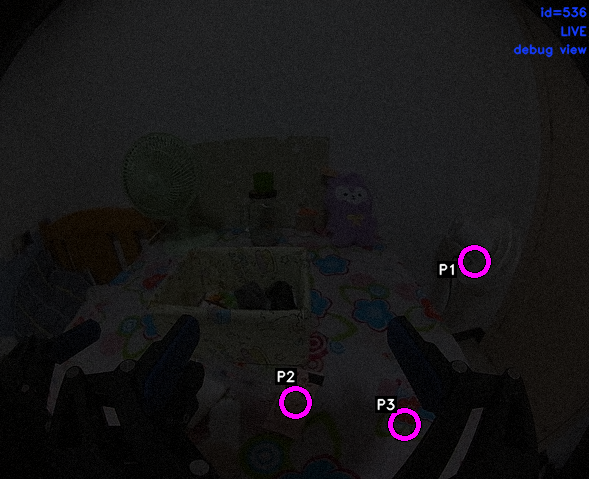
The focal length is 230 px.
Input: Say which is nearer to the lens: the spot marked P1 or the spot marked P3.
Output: the spot marked P3
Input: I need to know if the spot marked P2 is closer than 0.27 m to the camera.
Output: yes
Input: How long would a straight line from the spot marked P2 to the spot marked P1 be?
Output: 0.700 m
